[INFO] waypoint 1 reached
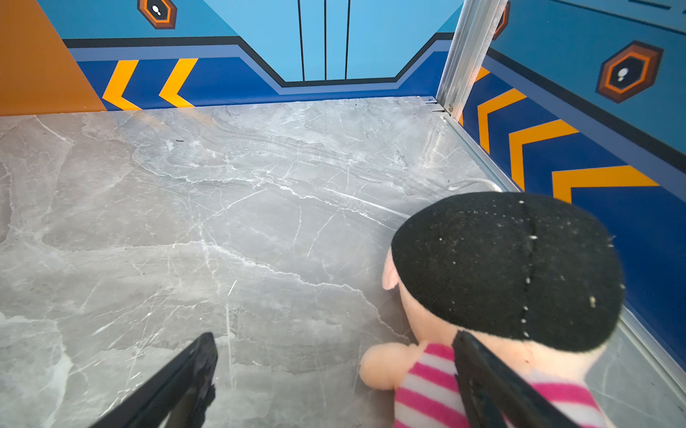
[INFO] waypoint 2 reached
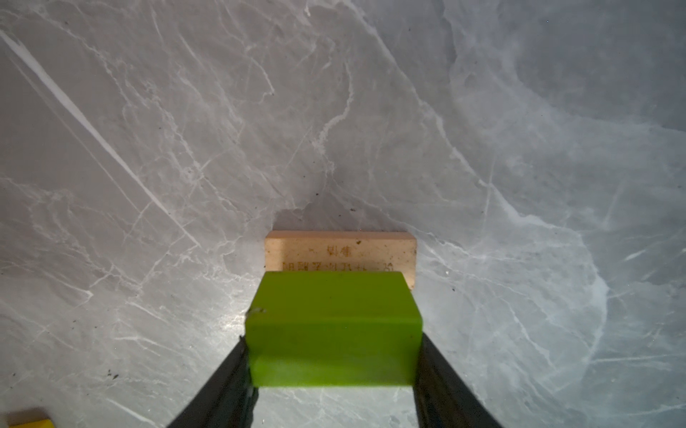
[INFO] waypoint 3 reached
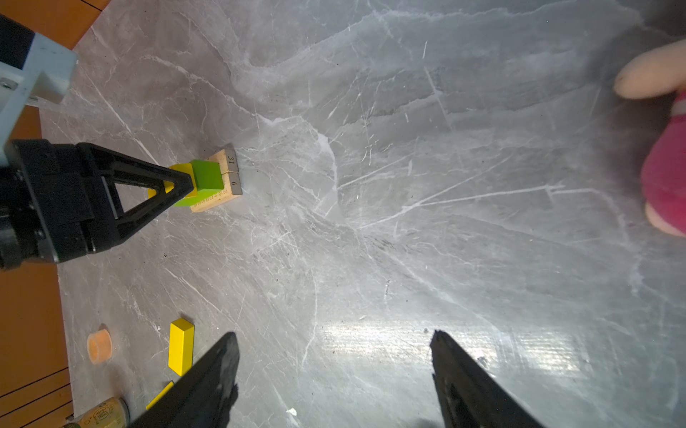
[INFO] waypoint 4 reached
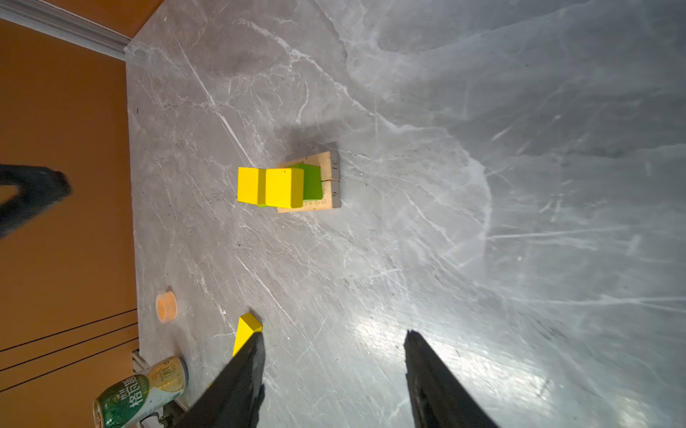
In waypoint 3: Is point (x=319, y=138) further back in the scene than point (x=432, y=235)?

yes

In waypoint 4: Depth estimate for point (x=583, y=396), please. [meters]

0.139 meters

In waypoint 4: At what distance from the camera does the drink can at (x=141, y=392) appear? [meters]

0.383 meters

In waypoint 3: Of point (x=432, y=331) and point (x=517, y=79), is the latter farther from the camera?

no

